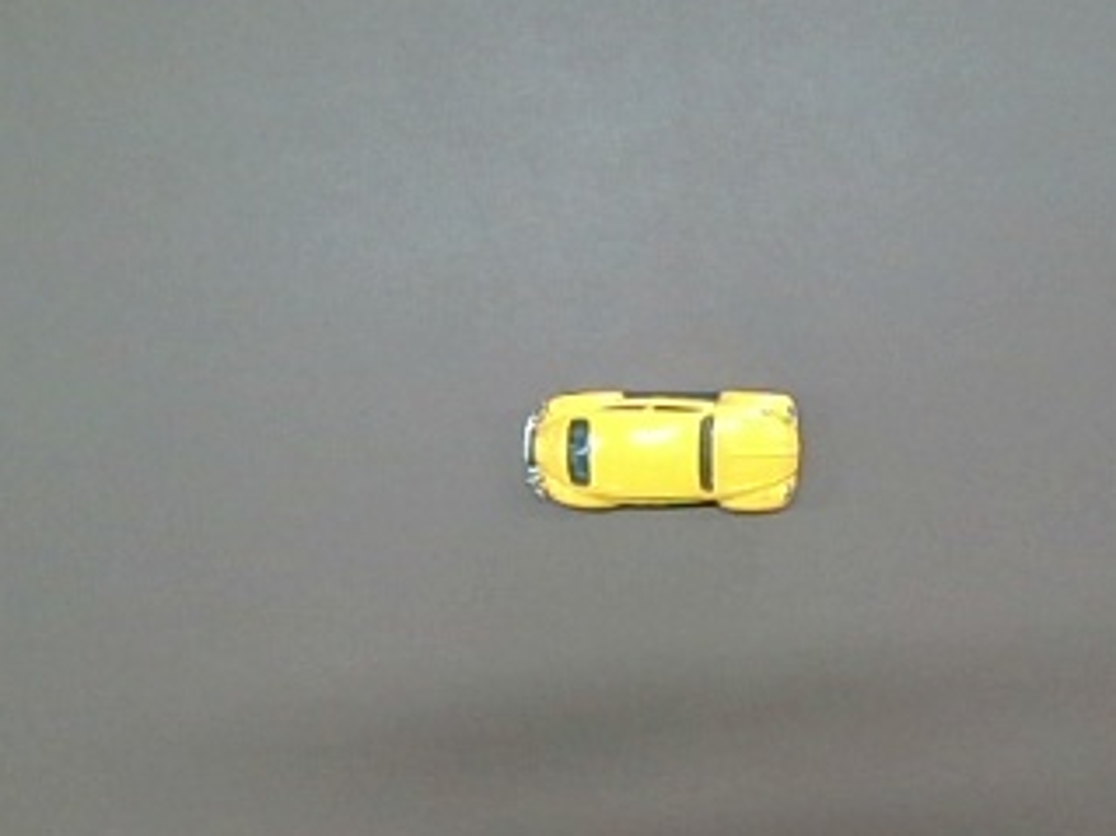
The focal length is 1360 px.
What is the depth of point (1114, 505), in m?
0.556
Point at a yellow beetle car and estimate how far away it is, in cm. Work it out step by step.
Pixel: (606, 452)
Opposite edges: (526, 451), (799, 451)
Span in pixels = 799 - 526 = 273 px
Physical span ≈ 10.8 cm
Depth = focal length * physical span / span in pixels = 1360 * 10.8 / 273 = 53.8 cm
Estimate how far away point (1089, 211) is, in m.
0.537
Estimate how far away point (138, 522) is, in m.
0.556
